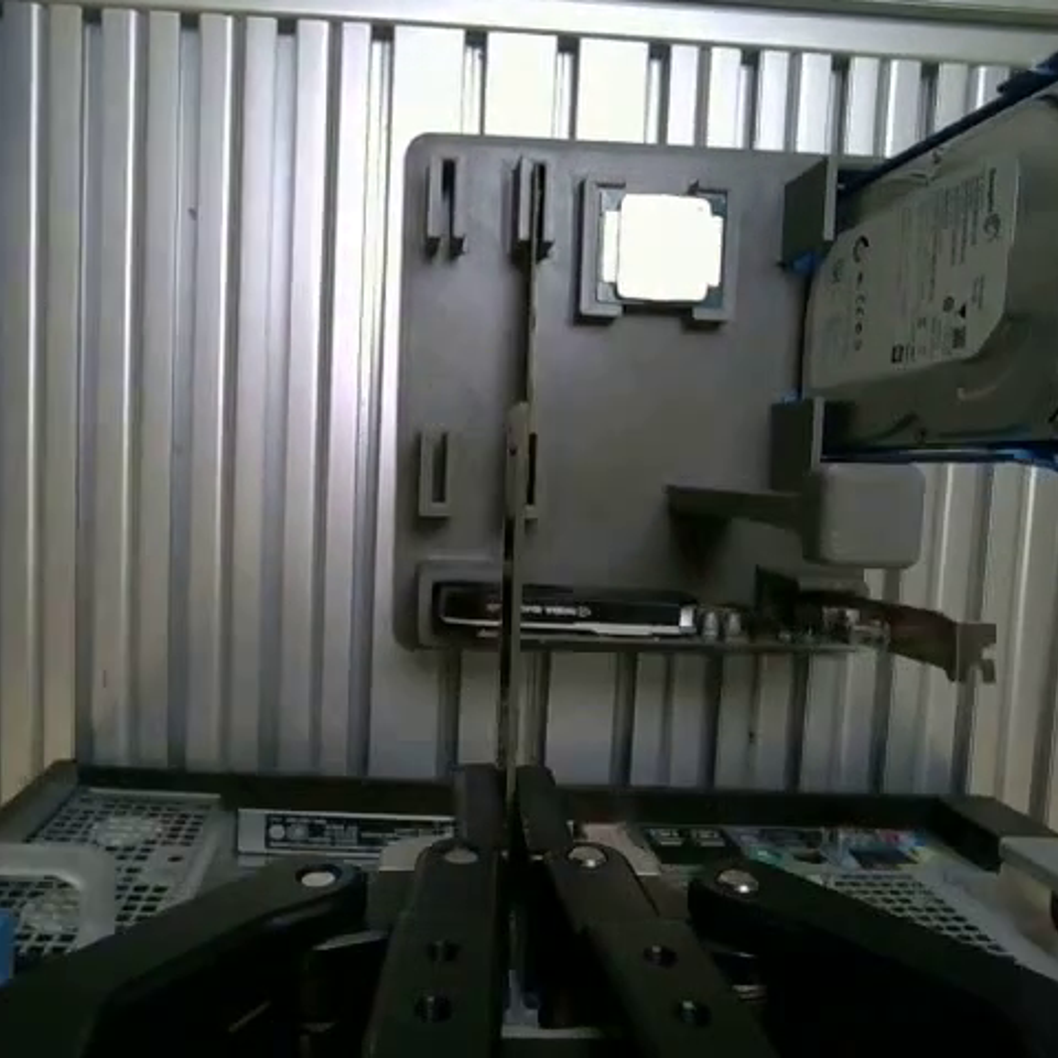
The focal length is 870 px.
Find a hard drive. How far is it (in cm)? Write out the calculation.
Pixel: (968, 320)
Endpoints: (966, 130), (971, 448)
Size in pixels = √((971 − 966)² + (448 − 130)²) = 318 px
Physical size ≈ 10.0 cm
Depth = focal length × physical size ÷ size in pixels = 870 × 10.0 ÷ 318 = 27.4 cm
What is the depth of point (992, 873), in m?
0.341
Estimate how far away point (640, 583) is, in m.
0.374
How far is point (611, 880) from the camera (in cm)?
10.3
